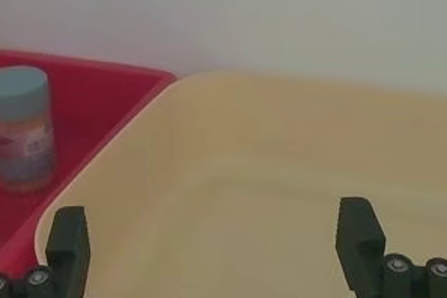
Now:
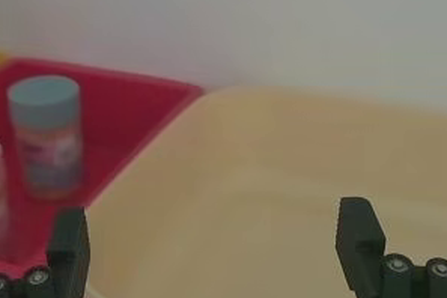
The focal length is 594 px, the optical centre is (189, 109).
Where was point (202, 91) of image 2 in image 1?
[175, 76]
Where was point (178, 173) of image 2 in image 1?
[151, 162]
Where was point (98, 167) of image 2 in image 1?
[70, 158]
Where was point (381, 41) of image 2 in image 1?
[351, 23]
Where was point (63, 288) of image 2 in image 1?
on the gripper
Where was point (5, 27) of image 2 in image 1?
out of view
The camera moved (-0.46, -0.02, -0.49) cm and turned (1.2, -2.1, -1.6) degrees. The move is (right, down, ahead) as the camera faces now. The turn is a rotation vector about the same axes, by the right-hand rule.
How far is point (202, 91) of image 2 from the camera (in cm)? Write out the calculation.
Same point in image 1: (175, 76)
Lens distortion: small
Without the rotation = (175, 76) rotated by (-1.2, 2.1, 1.6) degrees = (198, 88)
Disparity in x = 198 - 202 = -4 px, too small to triangulate
Estimated depth ≈ 45.1 cm
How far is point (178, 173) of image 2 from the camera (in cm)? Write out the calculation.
Same point in image 1: (151, 162)
Lens distortion: small
Without the rotation = (151, 162) rotated by (-1.2, 2.1, 1.6) degrees = (171, 174)
Disparity in x = 171 - 178 = -7 px, too small to triangulate
Estimated depth ≈ 39.4 cm
